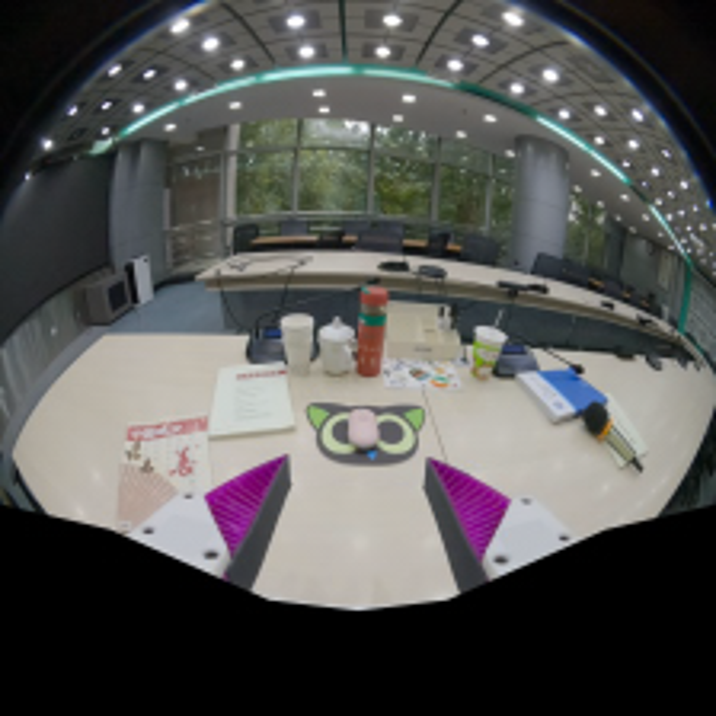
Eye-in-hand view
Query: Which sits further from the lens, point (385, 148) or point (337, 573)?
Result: Point (385, 148).
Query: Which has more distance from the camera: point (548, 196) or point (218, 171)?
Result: Point (218, 171).
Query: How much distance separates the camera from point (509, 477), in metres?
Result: 0.4 metres.
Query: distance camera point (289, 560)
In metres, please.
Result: 0.3 metres.
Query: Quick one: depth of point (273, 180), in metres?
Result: 4.1 metres.
